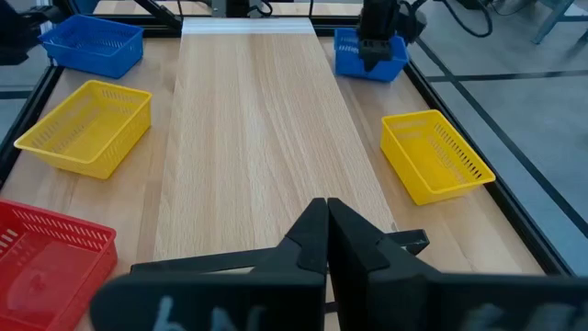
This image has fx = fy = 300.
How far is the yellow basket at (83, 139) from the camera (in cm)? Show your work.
Physical size ≈ 15.5 cm
Edge pixels: (55, 167), (120, 86)
Size in pixels = √((120 - 55)² + (167 - 86)²) = 104 px
Distance from the camera = focal length × physical size / size in pixels = 300 × 15.5 / 104 = 44.7 cm
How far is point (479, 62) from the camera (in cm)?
234.8
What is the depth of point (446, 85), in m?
2.080
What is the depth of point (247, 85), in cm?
37.3
